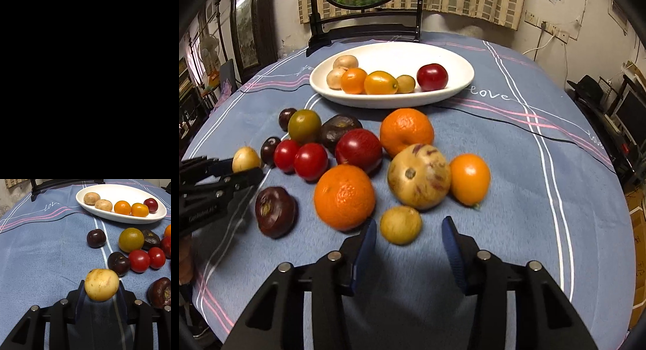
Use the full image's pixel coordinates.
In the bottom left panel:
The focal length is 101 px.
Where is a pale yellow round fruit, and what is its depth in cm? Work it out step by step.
Pixel: (101, 281)
Opposite edges: (84, 284), (119, 285)
Size in the image = √((119 − 84)² + (285 − 284)²) = 35 px
Actual size ≈ 3.6 cm
Depth = focal length × actual size / size in the image = 101 × 3.6 / 35 = 10.4 cm
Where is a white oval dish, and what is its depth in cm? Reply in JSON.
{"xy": [117, 191], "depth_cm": 30.7}
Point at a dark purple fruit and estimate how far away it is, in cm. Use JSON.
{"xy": [161, 292], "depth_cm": 10.0}
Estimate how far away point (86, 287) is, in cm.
10.2
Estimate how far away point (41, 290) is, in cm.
11.5
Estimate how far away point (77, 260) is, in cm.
14.7
